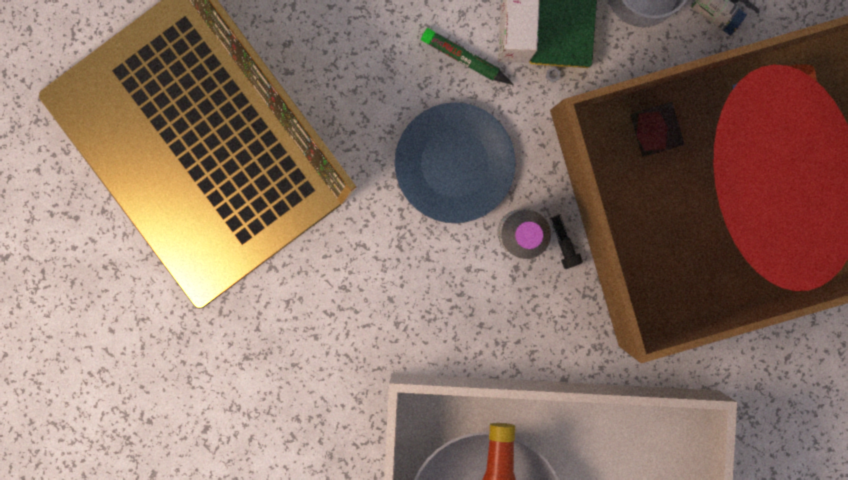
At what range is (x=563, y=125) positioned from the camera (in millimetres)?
1945

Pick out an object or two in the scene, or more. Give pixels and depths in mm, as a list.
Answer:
- battery (720, 14): 2032 mm
- bottle (524, 233): 1890 mm

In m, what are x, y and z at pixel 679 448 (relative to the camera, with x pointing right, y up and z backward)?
(0.311, -0.254, -2.073)

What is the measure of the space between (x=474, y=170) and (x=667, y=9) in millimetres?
304

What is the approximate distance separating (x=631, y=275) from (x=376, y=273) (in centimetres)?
31.0

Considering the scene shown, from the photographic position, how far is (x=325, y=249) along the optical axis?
207.2cm

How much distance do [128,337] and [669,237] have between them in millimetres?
669

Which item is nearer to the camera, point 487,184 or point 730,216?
point 730,216

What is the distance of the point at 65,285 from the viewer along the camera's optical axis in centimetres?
207.3

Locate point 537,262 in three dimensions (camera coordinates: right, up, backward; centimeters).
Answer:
(13.8, -2.7, -207.1)

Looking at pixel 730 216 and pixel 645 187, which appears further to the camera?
pixel 645 187

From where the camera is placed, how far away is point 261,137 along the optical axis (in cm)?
205.6

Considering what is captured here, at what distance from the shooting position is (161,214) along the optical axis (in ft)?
6.76

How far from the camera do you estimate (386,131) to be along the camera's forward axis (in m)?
2.07

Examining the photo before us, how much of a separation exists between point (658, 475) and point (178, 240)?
649 mm

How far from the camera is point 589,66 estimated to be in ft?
6.69

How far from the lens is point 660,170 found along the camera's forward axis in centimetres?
206.5
